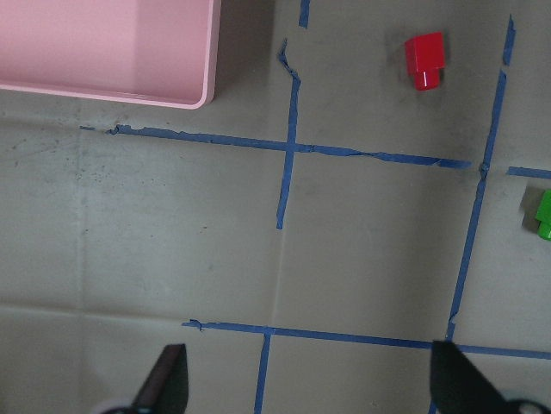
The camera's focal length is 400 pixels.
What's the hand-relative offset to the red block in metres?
right: 0.145, up: 0.202 and forward: 0.286
